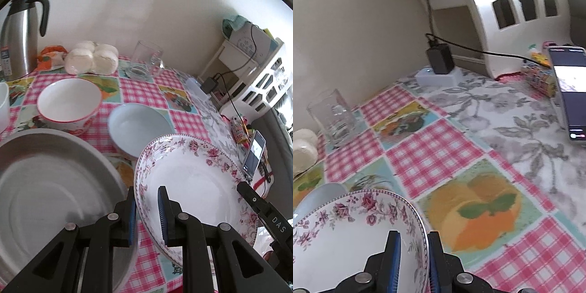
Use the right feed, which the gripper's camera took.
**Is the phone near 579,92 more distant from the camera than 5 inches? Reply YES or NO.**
YES

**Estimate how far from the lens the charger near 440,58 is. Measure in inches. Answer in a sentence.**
From the lens, the charger near 440,58 is about 17.5 inches away.

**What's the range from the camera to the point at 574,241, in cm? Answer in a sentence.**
Measured from the camera, the point at 574,241 is 17.3 centimeters away.

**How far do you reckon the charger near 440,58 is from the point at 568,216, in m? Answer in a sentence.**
The segment joining the charger near 440,58 and the point at 568,216 has a length of 0.391 meters.

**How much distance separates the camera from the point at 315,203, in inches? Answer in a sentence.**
The depth of the point at 315,203 is 10.5 inches.

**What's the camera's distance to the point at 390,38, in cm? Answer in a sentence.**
Relative to the camera, the point at 390,38 sits at a depth of 58.6 centimeters.

